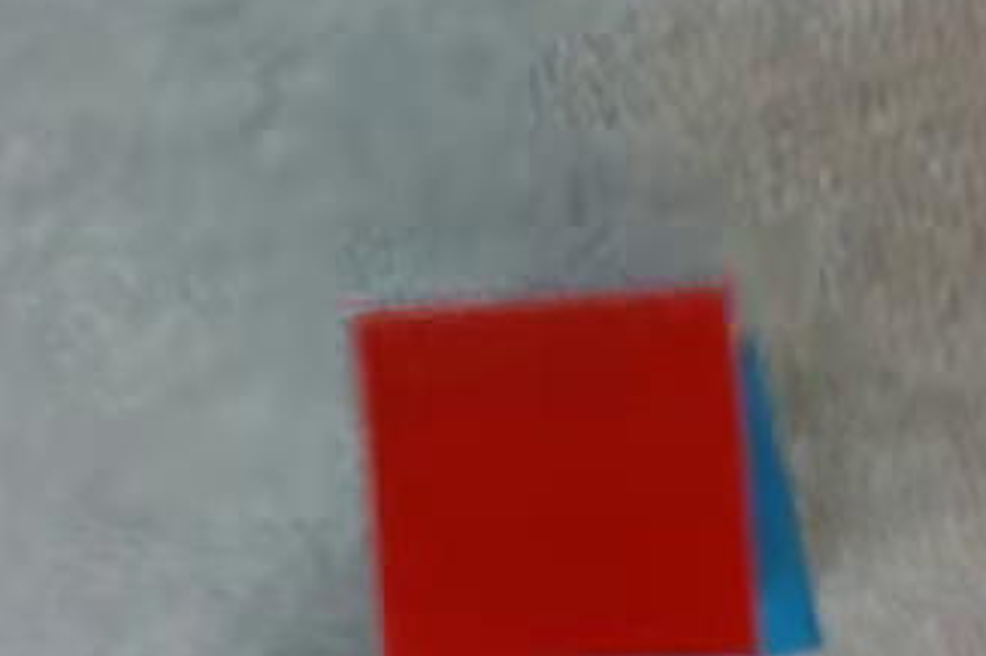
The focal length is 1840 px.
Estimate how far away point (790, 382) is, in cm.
24.9
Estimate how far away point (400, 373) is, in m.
0.180
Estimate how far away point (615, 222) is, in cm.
24.9
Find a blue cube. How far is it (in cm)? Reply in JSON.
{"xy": [787, 557], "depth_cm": 22.0}
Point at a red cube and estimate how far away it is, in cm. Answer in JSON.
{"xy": [555, 479], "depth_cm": 18.0}
